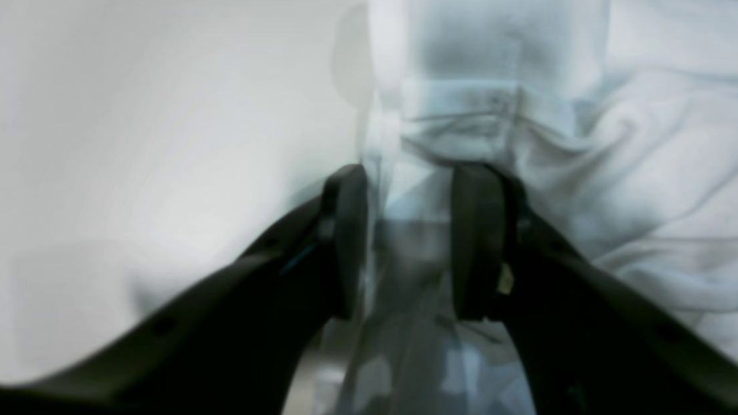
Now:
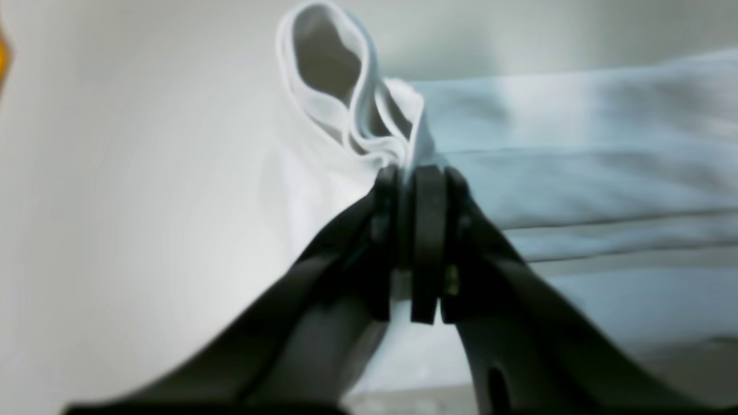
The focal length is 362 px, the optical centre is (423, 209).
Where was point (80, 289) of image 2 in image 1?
out of view
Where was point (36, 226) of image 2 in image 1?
out of view
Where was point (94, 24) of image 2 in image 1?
out of view
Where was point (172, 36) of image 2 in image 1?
out of view
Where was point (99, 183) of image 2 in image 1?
out of view
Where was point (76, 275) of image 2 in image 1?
out of view
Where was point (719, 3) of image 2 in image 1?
out of view
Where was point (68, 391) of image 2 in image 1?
out of view
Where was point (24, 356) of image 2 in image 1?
out of view
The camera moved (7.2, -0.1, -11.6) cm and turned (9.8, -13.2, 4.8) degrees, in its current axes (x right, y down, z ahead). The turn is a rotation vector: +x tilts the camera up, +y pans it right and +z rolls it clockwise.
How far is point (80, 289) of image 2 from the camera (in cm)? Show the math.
Match in image 1: out of view, so can't triangulate
Depth by eye ≈ 20.8 cm
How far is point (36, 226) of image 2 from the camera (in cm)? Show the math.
Match in image 1: out of view, so can't triangulate
Depth by eye ≈ 21.0 cm
